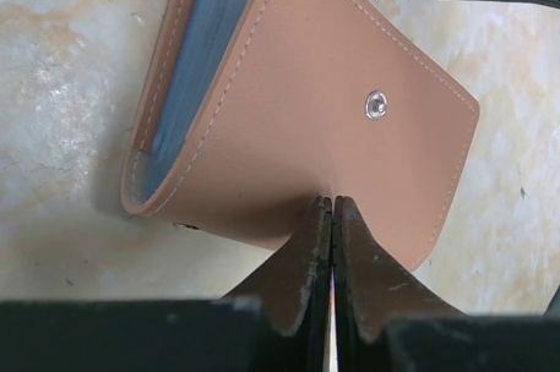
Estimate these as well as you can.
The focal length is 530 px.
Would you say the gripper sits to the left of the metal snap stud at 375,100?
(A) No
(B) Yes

B

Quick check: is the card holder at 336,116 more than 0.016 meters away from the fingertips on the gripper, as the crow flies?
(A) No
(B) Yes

B

